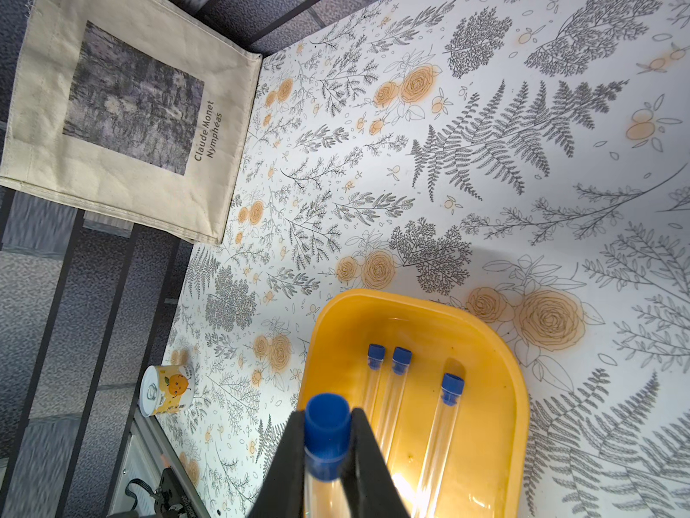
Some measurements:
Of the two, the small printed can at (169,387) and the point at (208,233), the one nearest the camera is the small printed can at (169,387).
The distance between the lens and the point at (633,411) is 0.19 m.
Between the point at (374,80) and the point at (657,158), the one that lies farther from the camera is the point at (374,80).
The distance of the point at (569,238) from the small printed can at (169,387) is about 0.55 m.
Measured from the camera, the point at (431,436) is 0.24 m away.
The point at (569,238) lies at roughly 0.22 m from the camera.
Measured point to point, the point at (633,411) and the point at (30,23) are 0.72 m apart.
